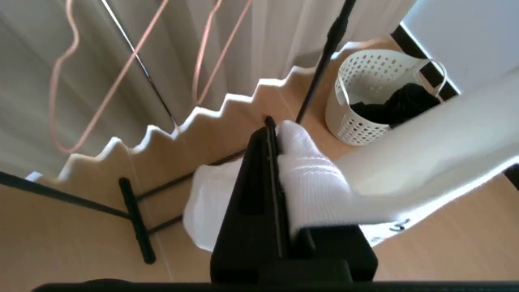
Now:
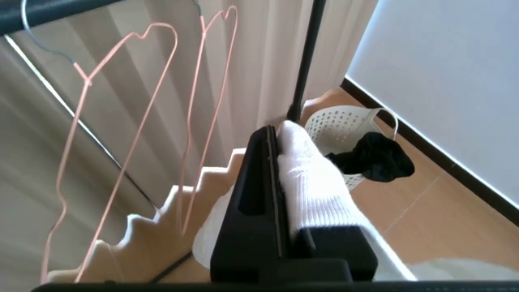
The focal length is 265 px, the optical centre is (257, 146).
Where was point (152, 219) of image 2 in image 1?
[170, 134]
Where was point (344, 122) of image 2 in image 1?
[384, 71]
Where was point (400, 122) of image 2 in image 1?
[448, 83]
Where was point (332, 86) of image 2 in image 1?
[382, 33]
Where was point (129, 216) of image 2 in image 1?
[149, 126]
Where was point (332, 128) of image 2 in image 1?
[369, 75]
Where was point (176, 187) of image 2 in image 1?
[198, 109]
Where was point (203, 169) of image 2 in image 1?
[227, 95]
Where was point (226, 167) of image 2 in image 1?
[251, 97]
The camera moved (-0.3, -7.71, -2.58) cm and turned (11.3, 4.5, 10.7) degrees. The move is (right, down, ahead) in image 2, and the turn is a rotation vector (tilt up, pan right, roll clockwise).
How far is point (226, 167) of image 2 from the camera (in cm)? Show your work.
Same point in image 1: (251, 97)
Lens distortion: small
Without the rotation = (251, 97) rotated by (-11.3, -4.5, -10.7) degrees = (226, 153)
Shift in y = 153 - 167 = -14 px
Pixels from centre = 153 - 146 = 7 px
Depth = (focal length * move down - pixels from centre * move ahead) / shift = (265 * (-7.71) - 7 * (-2.58)) / (-14) = (-2043.15 - (-18.06)) / (-14) = -2025.09 / (-14) = 144.6 cm
